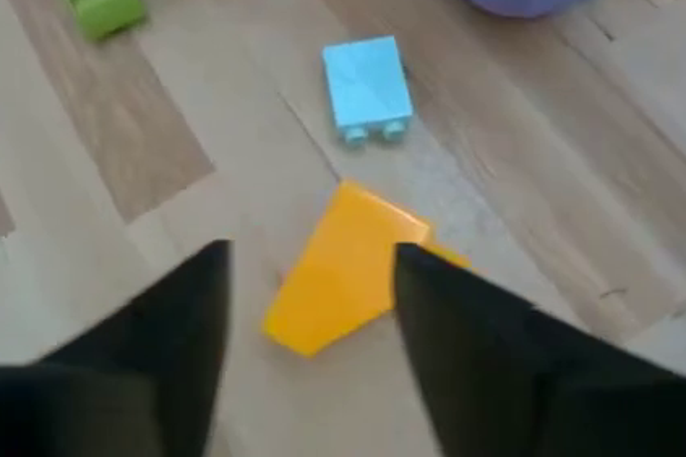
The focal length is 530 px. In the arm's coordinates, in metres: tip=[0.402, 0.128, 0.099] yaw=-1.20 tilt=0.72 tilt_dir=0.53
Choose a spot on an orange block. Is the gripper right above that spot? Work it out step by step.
Orange block: at (349, 282)
Where the gripper would land: (327, 303)
Gap right in the picture ≈ 0.007 m
Gap up in the picture ≈ 0.007 m
Picture right, in the arm's axes = (cos(yaw), sin(yaw)) = (cos(-1.20), sin(-1.20)) = (0.362, -0.932)
Picture up, in the arm's axes = (-sin(yaw), cos(yaw)) = (0.932, 0.362)
Move = gap right × picture right + gap up × picture up = 0.007 × (0.362, -0.932) + 0.007 × (0.932, 0.362) = (0.009, -0.004) m
Target = tip + move = (0.402, 0.128) + (0.009, -0.004) = (0.411, 0.124) m
Distance to move = √(0.009² + (-0.004)²) = 0.010 m
Lined up (within 0.02 m)? 0.010 < 0.02, so yes
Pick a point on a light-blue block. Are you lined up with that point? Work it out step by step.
Light-blue block: at (367, 85)
Where the gripper would land: (327, 303)
Gap right in the picture ≈ 0.019 m
Gap up in the picture ≈ 0.091 m
Picture right, in the arm's axes = (cos(yaw), sin(yaw)) = (cos(-1.20), sin(-1.20)) = (0.362, -0.932)
Picture up, in the arm's axes = (-sin(yaw), cos(yaw)) = (0.932, 0.362)
Move = gap right × picture right + gap up × picture up = 0.019 × (0.362, -0.932) + 0.091 × (0.932, 0.362) = (0.092, 0.015) m
Target = tip + move = (0.402, 0.128) + (0.092, 0.015) = (0.494, 0.143) m
Distance to move = √(0.092² + 0.015²) = 0.093 m
Lined up (within 0.02 m)? 0.093 ≥ 0.02, so no
